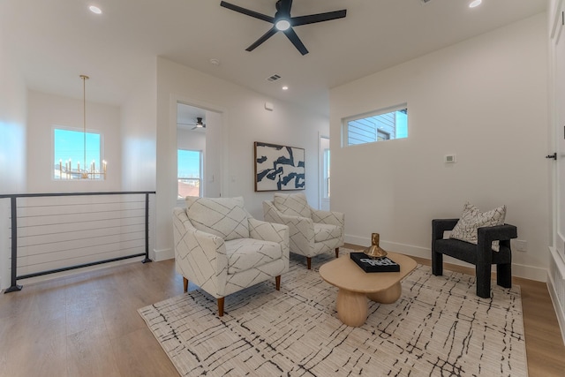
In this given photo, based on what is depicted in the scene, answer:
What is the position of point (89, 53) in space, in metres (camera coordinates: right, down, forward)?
(-2.59, -1.81, 3.21)

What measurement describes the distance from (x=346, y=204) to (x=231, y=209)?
227cm

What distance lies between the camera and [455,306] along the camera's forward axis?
2.00 metres

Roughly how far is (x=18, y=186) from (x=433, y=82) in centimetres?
611

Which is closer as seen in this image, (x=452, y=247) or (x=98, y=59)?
(x=452, y=247)

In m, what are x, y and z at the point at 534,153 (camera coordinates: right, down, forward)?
(2.65, -0.37, 2.52)

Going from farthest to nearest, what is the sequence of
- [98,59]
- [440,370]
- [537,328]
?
[98,59]
[537,328]
[440,370]

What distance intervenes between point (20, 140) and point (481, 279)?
6379 millimetres

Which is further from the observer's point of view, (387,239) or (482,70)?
(387,239)

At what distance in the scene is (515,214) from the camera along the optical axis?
8.57 feet

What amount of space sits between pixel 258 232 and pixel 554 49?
323 cm

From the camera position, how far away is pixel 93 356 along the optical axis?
57.1 inches

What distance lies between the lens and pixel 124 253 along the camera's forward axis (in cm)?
396

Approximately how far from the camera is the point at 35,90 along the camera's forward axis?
452 cm

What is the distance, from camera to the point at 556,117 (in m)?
2.16

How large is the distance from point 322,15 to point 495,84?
7.10ft

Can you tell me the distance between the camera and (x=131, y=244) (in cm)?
415

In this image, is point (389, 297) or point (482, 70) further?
point (482, 70)

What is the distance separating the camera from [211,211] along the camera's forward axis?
2.41m

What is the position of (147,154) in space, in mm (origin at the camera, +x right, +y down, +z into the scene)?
(-2068, -515, 3678)

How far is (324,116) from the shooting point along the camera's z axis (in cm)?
583

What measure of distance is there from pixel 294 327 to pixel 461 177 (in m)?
2.71

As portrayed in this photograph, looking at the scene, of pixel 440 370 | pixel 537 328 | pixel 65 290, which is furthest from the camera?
pixel 65 290
